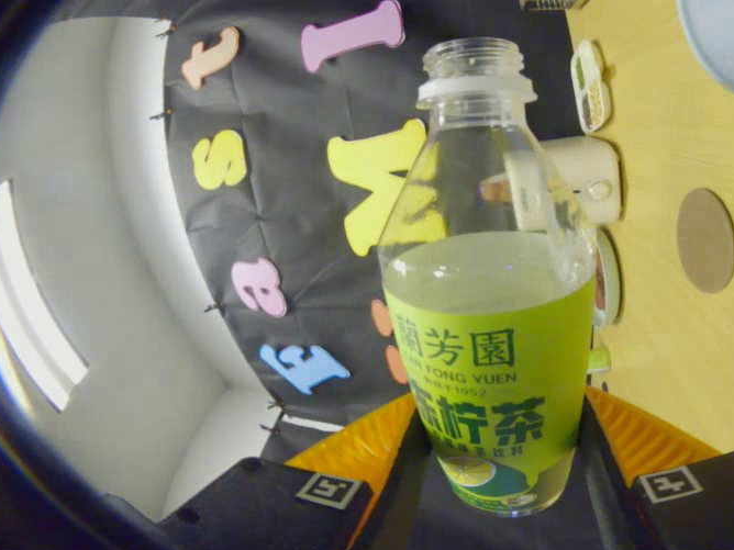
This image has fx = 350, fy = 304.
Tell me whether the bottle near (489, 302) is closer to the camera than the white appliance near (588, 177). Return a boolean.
true
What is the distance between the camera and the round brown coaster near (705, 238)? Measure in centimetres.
23.8 cm
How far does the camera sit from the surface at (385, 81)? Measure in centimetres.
70.6 cm
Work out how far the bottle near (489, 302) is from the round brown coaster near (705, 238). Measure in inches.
14.0 in
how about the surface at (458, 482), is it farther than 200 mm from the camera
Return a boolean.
false
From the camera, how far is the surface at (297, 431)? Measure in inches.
53.1 in
